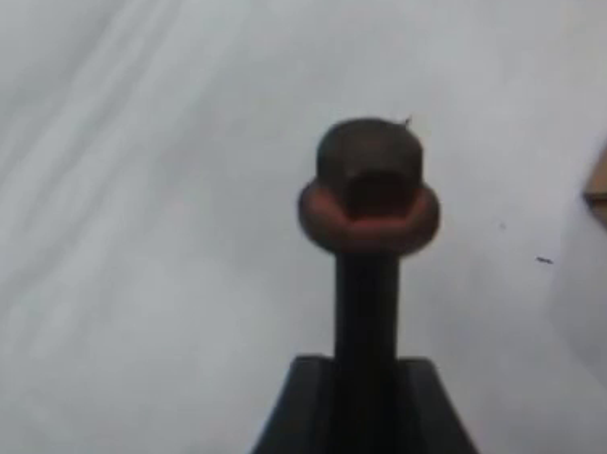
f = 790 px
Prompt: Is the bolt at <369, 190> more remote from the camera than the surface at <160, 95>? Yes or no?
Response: No.

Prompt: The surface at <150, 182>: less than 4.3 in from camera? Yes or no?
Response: No.

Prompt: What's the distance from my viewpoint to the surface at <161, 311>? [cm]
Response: Approximately 20.0 cm.

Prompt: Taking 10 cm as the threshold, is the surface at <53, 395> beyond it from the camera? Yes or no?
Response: Yes.

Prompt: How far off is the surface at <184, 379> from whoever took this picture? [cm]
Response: It's roughly 19.9 cm from the lens.

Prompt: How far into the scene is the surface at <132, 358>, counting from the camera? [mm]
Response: It's roughly 199 mm from the lens.

